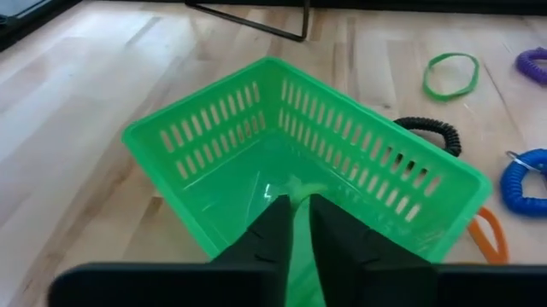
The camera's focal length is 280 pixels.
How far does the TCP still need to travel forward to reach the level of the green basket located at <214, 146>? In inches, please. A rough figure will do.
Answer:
3 inches
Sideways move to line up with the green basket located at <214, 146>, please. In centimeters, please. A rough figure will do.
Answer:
left by 5 centimeters
